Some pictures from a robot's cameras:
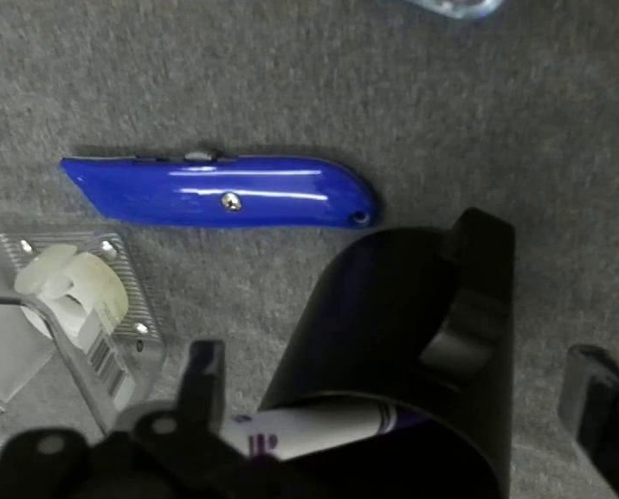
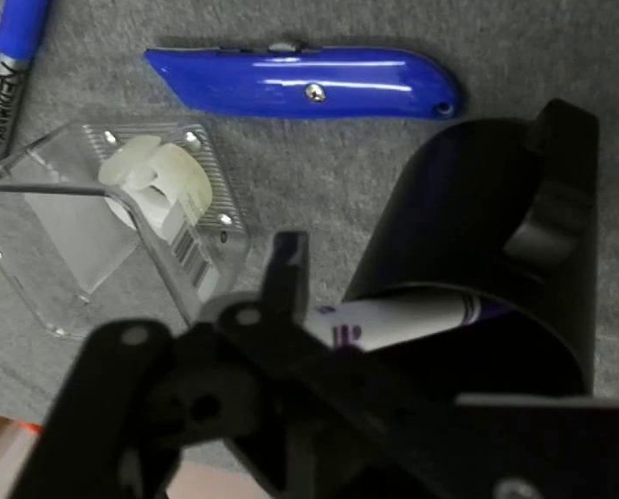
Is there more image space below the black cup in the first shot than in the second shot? no
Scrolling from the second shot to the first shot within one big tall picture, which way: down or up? up
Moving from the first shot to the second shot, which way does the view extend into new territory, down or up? down
